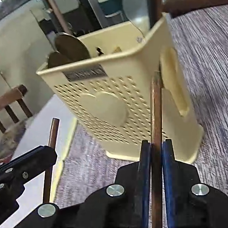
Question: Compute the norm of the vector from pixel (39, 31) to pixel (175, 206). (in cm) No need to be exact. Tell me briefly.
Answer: Between pixel (39, 31) and pixel (175, 206), the distance is 111 cm.

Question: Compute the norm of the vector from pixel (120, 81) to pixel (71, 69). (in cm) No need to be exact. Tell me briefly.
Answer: Between pixel (120, 81) and pixel (71, 69), the distance is 5 cm.

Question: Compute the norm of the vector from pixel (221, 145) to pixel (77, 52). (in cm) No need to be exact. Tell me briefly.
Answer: Between pixel (221, 145) and pixel (77, 52), the distance is 20 cm.

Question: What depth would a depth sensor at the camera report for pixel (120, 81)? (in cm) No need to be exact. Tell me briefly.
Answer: The camera depth at pixel (120, 81) is 18 cm.

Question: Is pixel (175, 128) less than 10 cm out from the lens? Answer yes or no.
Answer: no

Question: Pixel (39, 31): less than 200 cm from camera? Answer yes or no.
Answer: yes

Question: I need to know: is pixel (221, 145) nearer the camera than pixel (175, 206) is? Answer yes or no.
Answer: no

